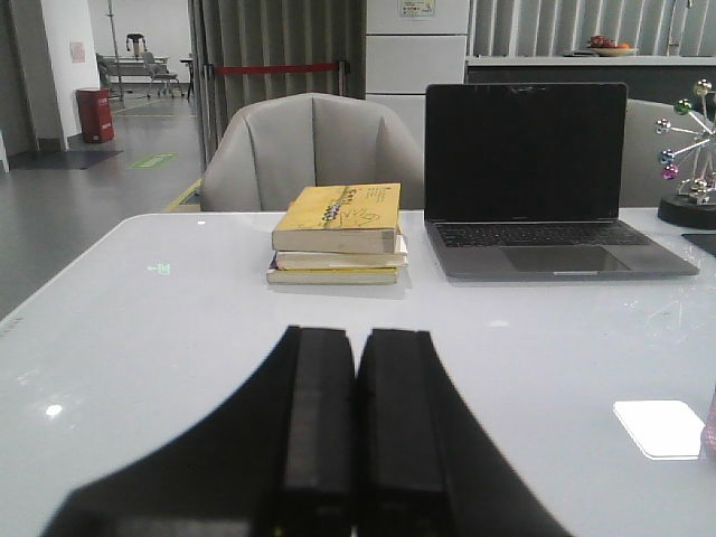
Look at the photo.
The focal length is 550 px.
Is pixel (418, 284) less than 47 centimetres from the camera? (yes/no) No.
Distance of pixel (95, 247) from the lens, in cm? 75.1 centimetres.
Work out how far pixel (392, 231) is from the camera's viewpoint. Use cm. 62.2 centimetres.
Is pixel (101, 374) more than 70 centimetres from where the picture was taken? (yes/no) No.
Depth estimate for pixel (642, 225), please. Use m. 0.847 metres.
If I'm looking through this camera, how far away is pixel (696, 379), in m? 0.460 metres.
